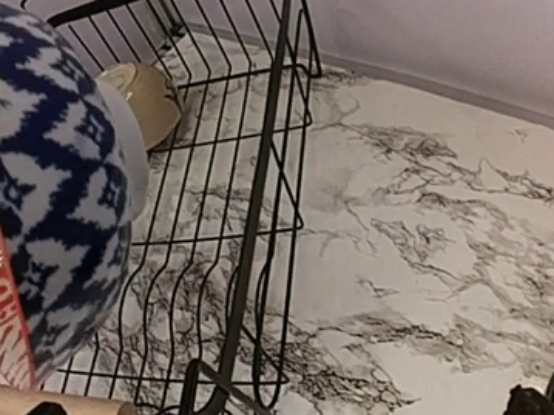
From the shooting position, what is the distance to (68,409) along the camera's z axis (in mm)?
212

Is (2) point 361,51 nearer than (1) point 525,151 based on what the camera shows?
No

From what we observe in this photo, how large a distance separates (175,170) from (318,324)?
0.249 meters

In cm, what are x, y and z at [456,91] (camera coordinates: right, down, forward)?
(18.3, -11.6, 51.3)

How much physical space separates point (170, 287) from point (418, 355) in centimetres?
23.3

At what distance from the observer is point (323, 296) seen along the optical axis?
17.09 inches

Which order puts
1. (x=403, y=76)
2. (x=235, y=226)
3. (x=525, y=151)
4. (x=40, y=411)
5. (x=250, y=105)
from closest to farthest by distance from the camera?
1. (x=40, y=411)
2. (x=525, y=151)
3. (x=235, y=226)
4. (x=403, y=76)
5. (x=250, y=105)

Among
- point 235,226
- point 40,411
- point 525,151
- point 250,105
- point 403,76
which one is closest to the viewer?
point 40,411

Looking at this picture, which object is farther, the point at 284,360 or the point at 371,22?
the point at 371,22

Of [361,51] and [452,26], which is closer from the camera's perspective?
[452,26]

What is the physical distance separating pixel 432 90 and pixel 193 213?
0.900 feet

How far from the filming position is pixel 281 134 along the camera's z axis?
553mm

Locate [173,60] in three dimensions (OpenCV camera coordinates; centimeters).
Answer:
(-14.1, -19.8, 69.5)

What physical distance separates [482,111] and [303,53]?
0.235 metres

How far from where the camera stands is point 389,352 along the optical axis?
1.279ft

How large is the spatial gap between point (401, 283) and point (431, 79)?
236 millimetres

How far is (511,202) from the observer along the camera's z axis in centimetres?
42.5

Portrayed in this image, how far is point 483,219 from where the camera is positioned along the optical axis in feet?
1.394

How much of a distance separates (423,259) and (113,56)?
522mm

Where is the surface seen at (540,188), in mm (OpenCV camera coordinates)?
(228, -13, 422)

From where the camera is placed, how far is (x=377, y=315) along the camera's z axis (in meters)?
0.411

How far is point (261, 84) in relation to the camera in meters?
0.610

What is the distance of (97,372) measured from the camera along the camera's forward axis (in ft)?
1.498
